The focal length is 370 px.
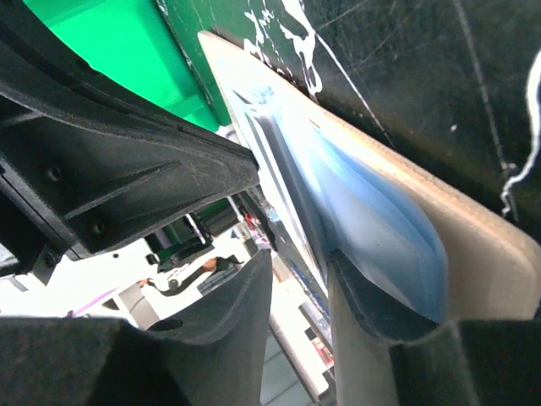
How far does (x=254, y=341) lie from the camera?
0.089 metres

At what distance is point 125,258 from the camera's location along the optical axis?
1.523ft

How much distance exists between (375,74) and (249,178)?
10.6cm

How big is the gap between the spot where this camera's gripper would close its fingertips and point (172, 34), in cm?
19.0

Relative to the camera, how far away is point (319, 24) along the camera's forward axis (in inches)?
2.94

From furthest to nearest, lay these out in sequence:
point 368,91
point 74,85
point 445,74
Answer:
1. point 74,85
2. point 368,91
3. point 445,74

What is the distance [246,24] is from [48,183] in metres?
0.096

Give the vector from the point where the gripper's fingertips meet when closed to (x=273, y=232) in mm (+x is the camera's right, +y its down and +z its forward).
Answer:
(-7, 15, 295)

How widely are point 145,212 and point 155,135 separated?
0.041 metres

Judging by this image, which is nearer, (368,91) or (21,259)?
(368,91)

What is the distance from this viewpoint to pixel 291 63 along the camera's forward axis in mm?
100

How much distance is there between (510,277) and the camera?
0.180 feet

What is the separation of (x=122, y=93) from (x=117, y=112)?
0.016 metres

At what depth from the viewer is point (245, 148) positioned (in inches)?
6.71

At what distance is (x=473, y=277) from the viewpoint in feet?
0.208

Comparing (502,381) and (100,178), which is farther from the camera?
(100,178)

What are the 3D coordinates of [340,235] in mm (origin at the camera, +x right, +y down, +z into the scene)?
(24, 11, 122)

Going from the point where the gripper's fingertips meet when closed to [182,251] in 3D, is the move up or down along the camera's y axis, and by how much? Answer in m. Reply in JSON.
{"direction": "down", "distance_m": 0.042}

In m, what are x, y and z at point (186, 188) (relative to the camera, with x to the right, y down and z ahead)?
(-0.036, -0.006, 0.165)

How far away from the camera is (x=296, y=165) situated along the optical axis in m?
0.130

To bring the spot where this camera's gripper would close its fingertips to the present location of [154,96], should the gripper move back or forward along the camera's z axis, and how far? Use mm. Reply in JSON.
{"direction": "forward", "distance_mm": 125}

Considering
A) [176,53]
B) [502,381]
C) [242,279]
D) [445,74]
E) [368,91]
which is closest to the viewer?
[502,381]

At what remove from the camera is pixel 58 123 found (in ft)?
0.462

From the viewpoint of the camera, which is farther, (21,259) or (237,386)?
(21,259)

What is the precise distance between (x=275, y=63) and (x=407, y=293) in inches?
2.99

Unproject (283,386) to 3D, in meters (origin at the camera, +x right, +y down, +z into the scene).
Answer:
(0.088, 1.184, 2.339)

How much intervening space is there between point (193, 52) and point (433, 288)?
7.85 inches
